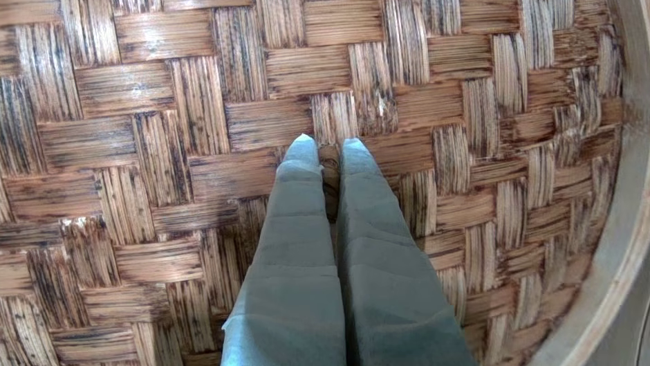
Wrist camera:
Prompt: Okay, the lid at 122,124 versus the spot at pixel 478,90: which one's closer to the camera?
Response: The lid at 122,124

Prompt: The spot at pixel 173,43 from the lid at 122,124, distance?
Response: ~2.7cm

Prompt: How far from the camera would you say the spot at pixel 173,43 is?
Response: ~12.3cm

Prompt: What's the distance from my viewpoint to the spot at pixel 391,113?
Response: ~14.8cm

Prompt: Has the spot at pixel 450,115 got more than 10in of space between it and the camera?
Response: No

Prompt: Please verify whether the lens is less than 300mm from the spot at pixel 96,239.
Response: Yes

